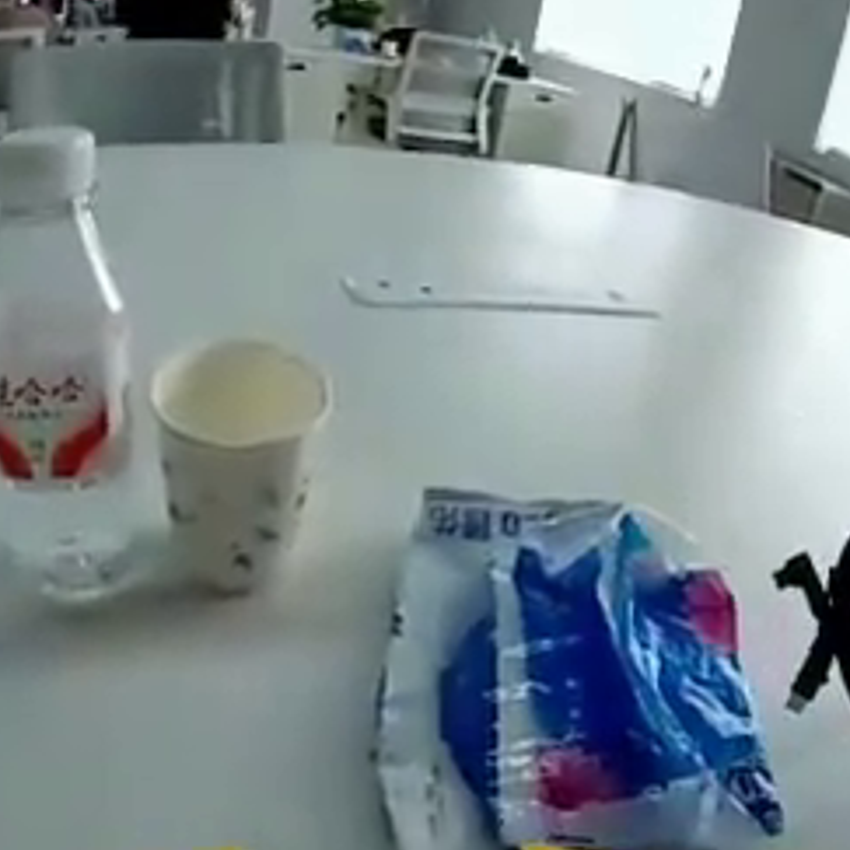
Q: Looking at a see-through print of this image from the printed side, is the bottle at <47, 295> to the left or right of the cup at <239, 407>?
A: left
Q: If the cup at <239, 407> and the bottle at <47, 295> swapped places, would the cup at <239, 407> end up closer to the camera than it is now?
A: yes
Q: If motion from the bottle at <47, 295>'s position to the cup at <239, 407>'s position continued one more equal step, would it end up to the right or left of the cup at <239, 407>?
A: right
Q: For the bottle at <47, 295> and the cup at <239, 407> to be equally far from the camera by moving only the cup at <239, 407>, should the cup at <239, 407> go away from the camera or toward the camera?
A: toward the camera
